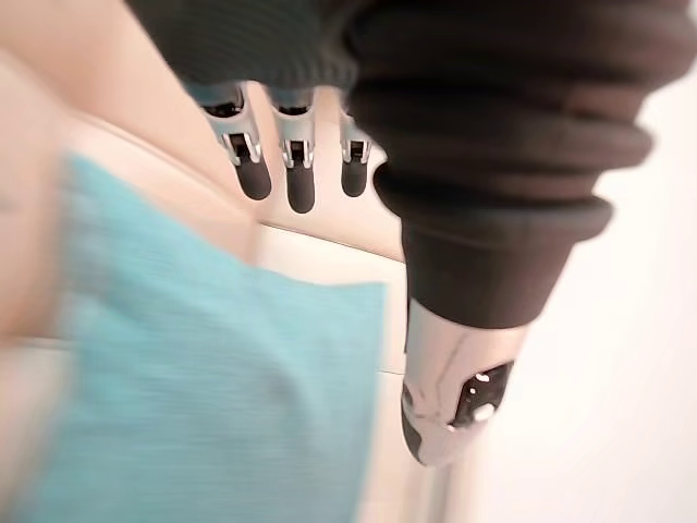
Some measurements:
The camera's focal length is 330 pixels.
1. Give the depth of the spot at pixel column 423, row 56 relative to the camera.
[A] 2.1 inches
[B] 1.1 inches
[A] 2.1 inches
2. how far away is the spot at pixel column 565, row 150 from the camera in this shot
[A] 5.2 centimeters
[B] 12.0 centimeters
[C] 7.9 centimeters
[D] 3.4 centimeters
[A] 5.2 centimeters
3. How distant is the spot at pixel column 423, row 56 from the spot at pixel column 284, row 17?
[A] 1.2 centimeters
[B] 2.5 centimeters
[B] 2.5 centimeters
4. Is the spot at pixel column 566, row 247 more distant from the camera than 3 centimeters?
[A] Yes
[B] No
[A] Yes
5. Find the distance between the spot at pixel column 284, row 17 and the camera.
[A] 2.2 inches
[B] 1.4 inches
[A] 2.2 inches
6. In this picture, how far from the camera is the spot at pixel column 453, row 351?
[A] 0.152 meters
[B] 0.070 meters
[B] 0.070 meters
